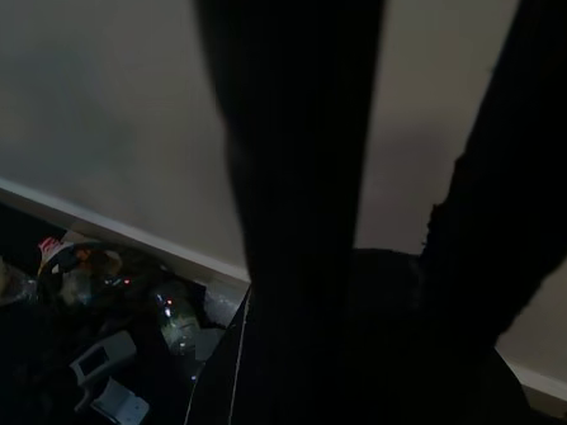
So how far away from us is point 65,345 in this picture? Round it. about 0.75 m
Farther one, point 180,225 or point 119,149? point 180,225
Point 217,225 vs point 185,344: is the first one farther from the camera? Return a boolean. false
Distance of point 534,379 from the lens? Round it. about 0.57 m
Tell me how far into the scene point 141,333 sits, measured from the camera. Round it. about 0.76 m
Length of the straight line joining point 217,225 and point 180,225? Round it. about 0.08 m
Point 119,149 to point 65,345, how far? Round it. about 0.38 m
